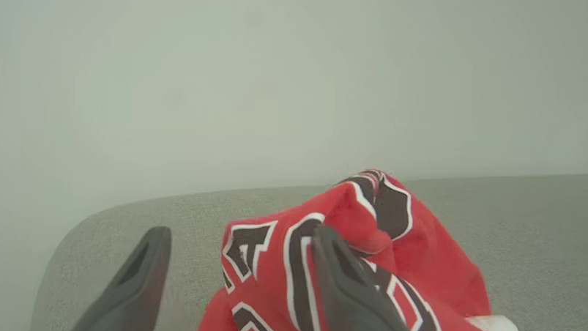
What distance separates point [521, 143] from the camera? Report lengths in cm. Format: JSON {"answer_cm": 65.4}
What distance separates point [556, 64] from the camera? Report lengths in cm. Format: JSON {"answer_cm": 57.8}
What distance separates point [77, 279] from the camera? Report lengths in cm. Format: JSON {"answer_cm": 25.0}
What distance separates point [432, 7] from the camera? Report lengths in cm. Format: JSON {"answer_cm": 45.5}
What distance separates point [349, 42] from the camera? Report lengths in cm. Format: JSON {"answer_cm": 44.2}
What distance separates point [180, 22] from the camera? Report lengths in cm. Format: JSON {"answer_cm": 36.9}
